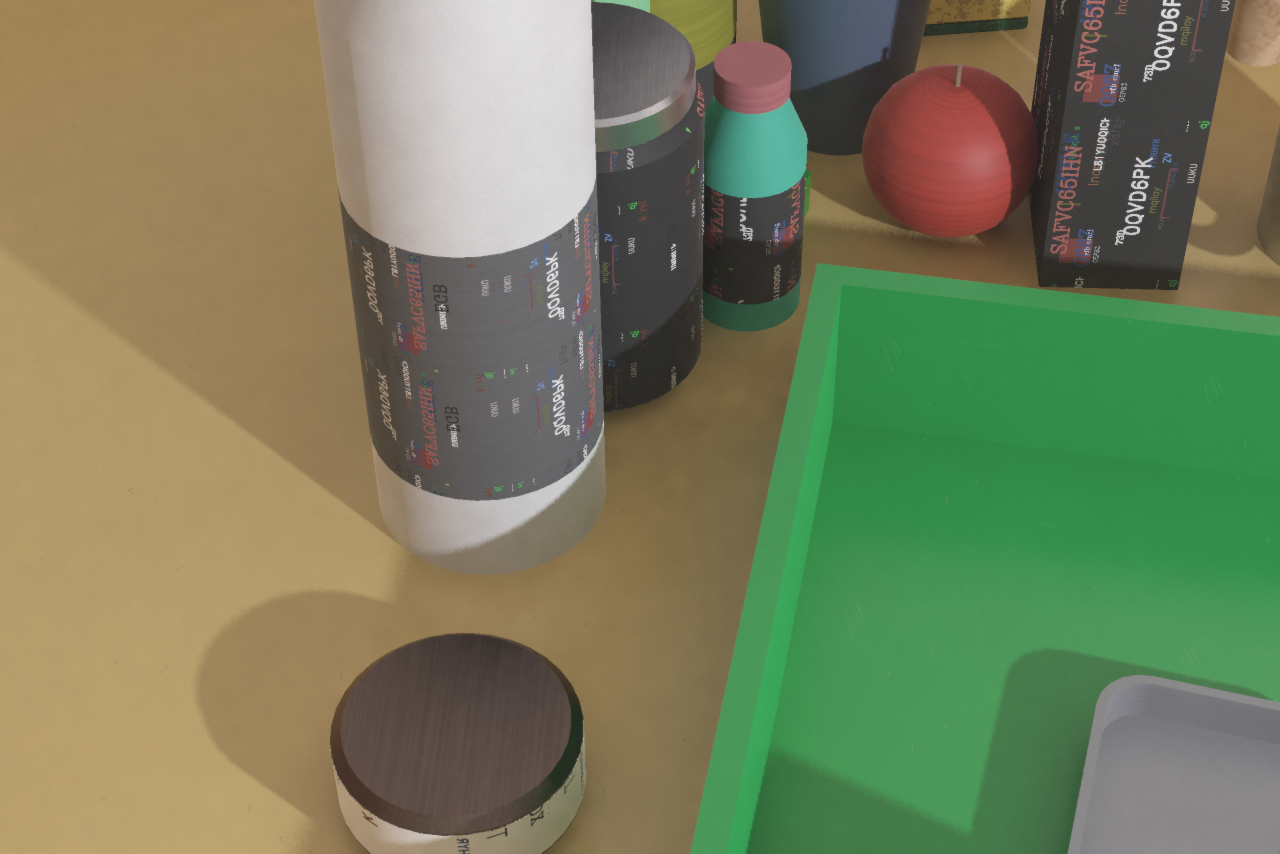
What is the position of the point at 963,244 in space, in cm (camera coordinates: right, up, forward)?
(14.0, 7.9, 100.0)

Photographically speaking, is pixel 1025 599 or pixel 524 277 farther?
pixel 1025 599

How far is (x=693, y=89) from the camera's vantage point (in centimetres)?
85.2

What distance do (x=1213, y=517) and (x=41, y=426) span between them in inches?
18.15

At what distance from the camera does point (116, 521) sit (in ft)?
2.91

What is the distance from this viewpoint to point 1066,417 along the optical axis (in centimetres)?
89.3

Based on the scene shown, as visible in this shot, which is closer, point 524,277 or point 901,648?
point 524,277

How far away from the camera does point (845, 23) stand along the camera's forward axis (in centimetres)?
98.5

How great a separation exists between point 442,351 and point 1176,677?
11.21 inches

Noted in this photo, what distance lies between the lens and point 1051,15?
0.96 m

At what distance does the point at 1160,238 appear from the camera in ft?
3.14

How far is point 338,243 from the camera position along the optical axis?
3.299 feet

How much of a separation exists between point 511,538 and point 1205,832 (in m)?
0.27

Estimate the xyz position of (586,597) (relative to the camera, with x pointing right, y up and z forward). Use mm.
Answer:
(-20, -63, 858)

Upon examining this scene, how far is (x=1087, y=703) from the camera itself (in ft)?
2.68

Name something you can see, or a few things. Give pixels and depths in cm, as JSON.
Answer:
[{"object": "can", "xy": [459, 749], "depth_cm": 76.4}]

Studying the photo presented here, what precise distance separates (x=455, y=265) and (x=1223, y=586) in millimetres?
312

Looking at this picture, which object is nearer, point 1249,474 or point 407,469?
point 407,469
